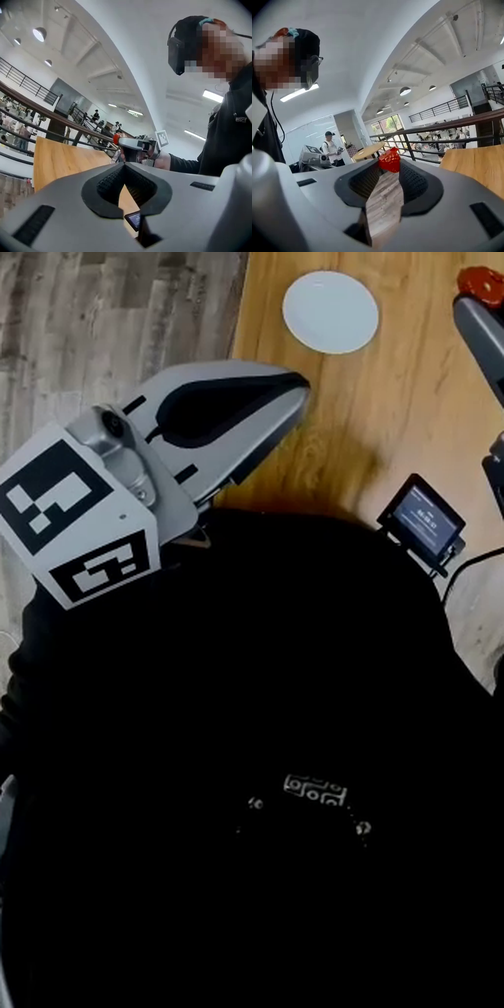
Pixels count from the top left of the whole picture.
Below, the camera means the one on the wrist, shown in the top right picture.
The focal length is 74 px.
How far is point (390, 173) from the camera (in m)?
1.271
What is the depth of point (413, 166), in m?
0.065
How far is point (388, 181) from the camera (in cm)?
108.7
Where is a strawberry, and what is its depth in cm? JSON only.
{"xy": [390, 159], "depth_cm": 9.4}
